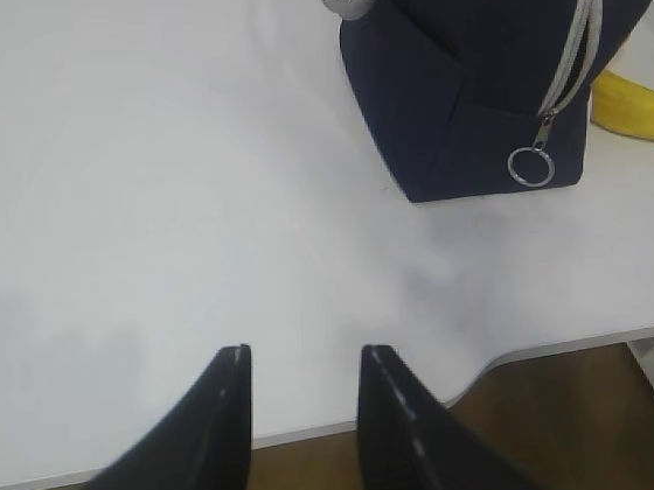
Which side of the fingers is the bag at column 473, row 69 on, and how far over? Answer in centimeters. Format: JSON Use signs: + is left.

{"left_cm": -10.2}

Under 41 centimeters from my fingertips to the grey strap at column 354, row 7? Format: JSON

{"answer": true}

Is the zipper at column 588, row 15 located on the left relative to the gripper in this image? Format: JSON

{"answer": false}

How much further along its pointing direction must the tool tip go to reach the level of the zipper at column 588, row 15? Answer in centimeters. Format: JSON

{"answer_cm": 24.6}

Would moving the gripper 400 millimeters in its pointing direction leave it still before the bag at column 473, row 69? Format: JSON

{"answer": false}

